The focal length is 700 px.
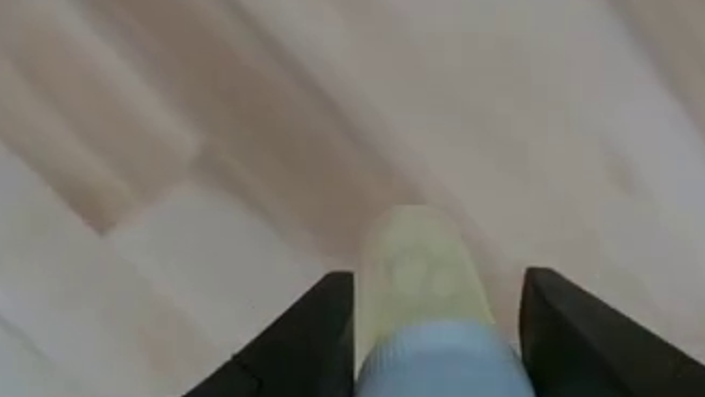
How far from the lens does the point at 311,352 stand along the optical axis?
0.254 feet

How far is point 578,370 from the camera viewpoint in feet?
0.263

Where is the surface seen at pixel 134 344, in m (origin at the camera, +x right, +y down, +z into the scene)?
(-0.069, 0.047, 0.225)

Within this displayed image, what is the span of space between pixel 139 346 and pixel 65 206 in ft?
0.166

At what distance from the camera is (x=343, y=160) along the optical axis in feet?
0.673

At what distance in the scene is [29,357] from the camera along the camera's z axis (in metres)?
0.227

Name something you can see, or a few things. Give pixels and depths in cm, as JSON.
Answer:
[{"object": "pale yellow bottle", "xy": [419, 357], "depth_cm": 8.9}]

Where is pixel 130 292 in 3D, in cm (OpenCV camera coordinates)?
(-6.9, 2.9, 21.9)

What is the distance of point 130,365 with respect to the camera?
22.8cm

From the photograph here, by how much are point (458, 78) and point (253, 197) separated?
69mm

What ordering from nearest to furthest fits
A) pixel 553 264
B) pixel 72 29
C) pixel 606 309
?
1. pixel 606 309
2. pixel 72 29
3. pixel 553 264

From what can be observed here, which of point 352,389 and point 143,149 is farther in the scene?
point 143,149

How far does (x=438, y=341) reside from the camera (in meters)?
0.090

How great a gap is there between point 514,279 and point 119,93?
0.428 ft

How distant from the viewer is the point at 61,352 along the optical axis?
0.742 feet

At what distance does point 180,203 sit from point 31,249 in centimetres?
4.9

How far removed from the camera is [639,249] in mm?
214

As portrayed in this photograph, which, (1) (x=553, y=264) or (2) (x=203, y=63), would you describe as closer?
(2) (x=203, y=63)
